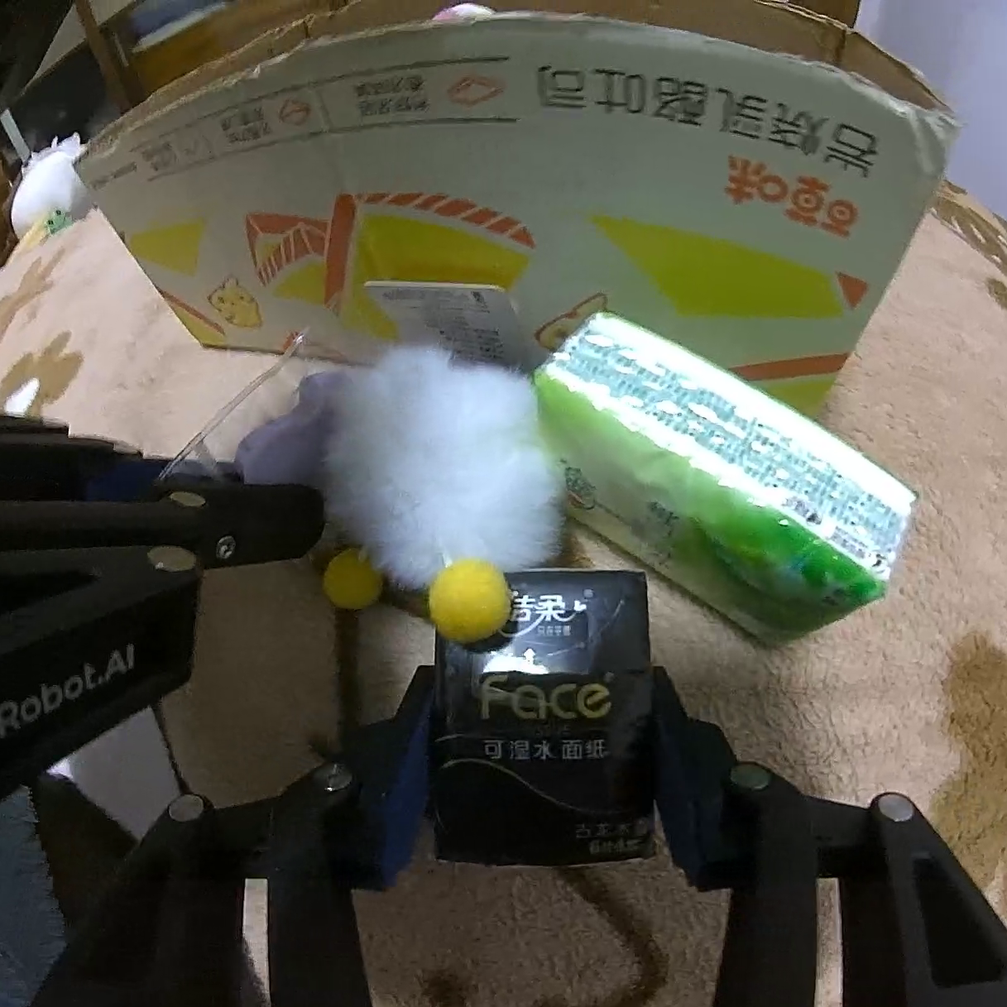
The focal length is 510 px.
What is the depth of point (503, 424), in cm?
10.0
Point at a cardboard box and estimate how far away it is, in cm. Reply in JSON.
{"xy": [729, 195], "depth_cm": 6.9}
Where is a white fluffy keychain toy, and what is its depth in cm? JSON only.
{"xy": [443, 491], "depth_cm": 10.1}
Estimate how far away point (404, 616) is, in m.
0.132
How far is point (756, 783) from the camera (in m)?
0.070
